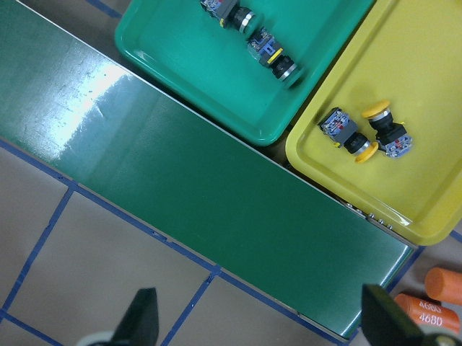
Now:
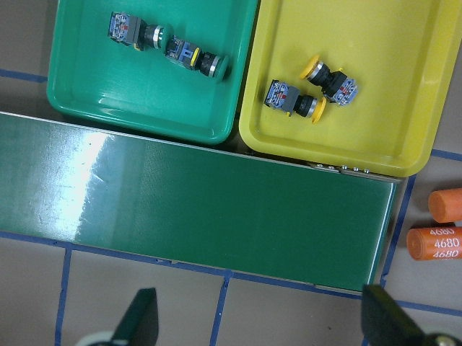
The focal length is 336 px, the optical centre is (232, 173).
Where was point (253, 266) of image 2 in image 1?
[250, 275]
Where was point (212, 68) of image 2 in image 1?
[286, 73]
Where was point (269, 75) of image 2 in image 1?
[333, 101]
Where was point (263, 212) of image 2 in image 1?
[280, 228]
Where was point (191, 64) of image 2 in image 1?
[268, 61]
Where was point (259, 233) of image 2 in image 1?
[268, 247]
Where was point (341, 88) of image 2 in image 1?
[397, 141]
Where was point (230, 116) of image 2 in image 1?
[282, 125]
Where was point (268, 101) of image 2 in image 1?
[324, 126]
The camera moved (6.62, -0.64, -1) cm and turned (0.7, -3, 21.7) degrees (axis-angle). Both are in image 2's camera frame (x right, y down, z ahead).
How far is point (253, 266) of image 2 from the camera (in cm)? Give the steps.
Same point in image 1: (250, 275)
Lens distortion: small
With the camera's turn undone = (250, 275) rotated by (-0.7, 3, -21.7) degrees = (305, 263)
Disparity in x = 305 - 253 = 52 px
Pixels from centre = 305 - 232 = 73 px
Depth = (focal length * move right - pixels from centre * move ahead) / disparity = (336 * 6.62 - 73 * (-1)) / 52 = (2224.32 - (-73)) / 52 = 2297.32 / 52 = 44.2 cm
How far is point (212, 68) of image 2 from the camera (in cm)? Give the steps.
Same point in image 1: (286, 73)
Lens distortion: small
With the camera's turn undone = (286, 73) rotated by (-0.7, 3, -21.7) degrees = (263, 61)
Disparity in x = 263 - 212 = 51 px
Pixels from centre = 263 - 232 = 31 px
Depth = (focal length * move right - pixels from centre * move ahead) / disparity = (336 * 6.62 - 31 * (-1)) / 51 = (2224.32 - (-31)) / 51 = 2255.32 / 51 = 44.2 cm
